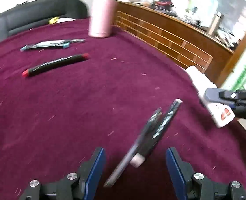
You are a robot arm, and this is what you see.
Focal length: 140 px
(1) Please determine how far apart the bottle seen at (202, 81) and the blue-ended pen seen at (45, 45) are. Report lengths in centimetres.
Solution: around 37.0 cm
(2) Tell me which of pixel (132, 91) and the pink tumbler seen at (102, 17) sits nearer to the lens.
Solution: pixel (132, 91)
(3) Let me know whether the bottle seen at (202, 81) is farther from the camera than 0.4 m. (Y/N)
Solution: N
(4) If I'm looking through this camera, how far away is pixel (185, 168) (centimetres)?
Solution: around 8.2 cm
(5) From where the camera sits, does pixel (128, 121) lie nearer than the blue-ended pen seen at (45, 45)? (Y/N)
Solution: Y
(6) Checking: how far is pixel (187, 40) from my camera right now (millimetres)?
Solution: around 734 mm
